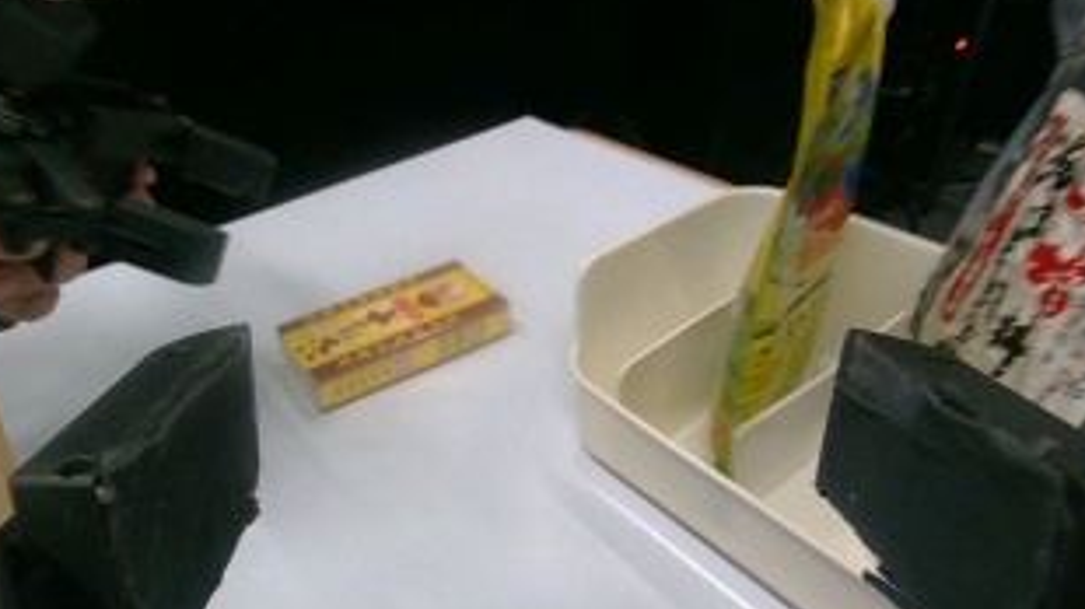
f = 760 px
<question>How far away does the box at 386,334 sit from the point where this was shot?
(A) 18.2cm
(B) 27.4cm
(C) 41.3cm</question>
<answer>C</answer>
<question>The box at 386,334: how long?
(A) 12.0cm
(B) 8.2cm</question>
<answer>A</answer>
